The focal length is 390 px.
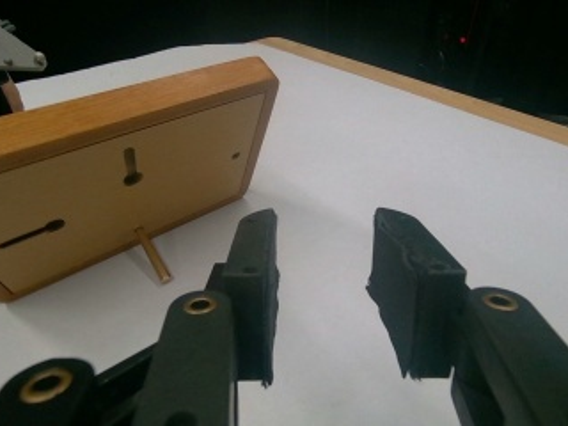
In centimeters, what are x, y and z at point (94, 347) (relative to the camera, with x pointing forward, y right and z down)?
(20.6, -10.0, 7.1)

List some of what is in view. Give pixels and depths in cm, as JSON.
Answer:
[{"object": "small peg", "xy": [151, 256], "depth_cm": 24.4}]

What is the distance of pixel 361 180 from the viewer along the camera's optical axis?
0.324m

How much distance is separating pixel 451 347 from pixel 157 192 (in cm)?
19.5

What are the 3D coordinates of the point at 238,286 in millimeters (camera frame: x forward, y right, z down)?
(73, -8, 14)

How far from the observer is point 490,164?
0.343 metres

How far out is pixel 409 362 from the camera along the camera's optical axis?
0.263 ft

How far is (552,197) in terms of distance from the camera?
1.002ft

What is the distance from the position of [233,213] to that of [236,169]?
0.131ft

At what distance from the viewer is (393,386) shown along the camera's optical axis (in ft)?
0.618

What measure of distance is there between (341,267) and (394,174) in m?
0.121

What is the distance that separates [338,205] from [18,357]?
0.722ft

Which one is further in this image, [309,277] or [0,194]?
[309,277]

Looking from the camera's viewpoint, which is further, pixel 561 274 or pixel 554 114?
pixel 554 114

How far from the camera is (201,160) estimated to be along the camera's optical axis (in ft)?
0.763

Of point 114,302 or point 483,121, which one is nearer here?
point 114,302

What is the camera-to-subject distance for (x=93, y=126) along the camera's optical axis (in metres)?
0.168

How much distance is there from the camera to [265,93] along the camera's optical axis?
8.62 inches
